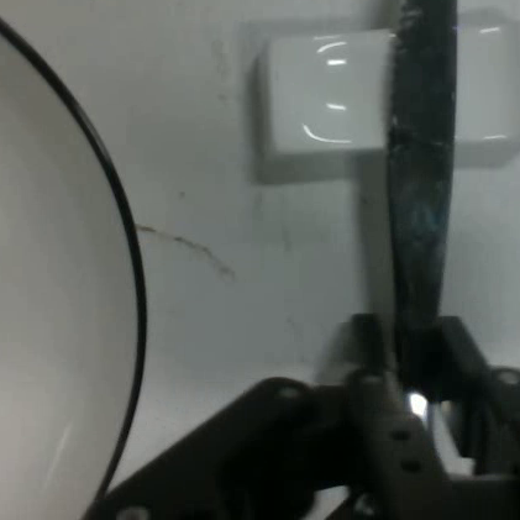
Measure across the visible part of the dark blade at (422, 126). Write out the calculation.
Real span: about 1.7 cm
Edge pixels: (387, 125), (454, 128)
Apparent span = sqrt((454 - 387)^2 + (128 - 125)^2) = 67 px
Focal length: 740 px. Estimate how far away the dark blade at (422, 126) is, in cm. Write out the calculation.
Distance from the camera = focal length * real span / apparent span = 740 * 1.7 / 67 = 18.8 cm
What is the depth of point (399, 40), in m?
0.19
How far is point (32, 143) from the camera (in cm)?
19.5
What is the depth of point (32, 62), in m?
0.19
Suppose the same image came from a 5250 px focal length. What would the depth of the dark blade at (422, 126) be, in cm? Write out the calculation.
Distance from the camera = focal length * real span / apparent span = 5250 * 1.7 / 67 = 133.2 cm
